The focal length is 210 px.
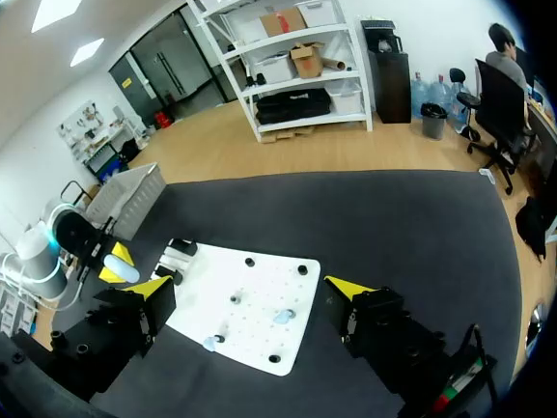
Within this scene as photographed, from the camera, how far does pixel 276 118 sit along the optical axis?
6.214 ft

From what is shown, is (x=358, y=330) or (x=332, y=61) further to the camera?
(x=332, y=61)

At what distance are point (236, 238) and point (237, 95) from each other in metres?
1.762

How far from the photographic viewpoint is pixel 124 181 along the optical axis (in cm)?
61.3

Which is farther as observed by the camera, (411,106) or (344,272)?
(411,106)

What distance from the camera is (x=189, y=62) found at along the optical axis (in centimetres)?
287.4

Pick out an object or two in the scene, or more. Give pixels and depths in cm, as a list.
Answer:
- board [249,355]: 20.5 cm

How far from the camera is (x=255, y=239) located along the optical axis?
1.087 ft

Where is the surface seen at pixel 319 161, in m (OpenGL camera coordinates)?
(0.337, 0.386, -1.631)

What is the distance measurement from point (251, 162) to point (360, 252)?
5.733 ft

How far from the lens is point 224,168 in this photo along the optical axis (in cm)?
197.5

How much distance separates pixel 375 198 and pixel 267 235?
0.617 feet

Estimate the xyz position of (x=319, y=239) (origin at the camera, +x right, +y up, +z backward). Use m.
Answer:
(0.060, -0.045, -0.298)

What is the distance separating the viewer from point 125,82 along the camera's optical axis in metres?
3.195

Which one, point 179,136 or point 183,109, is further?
point 183,109

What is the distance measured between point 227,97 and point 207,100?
47.0 centimetres

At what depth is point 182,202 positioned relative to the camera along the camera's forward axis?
468mm

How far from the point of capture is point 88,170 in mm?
2767
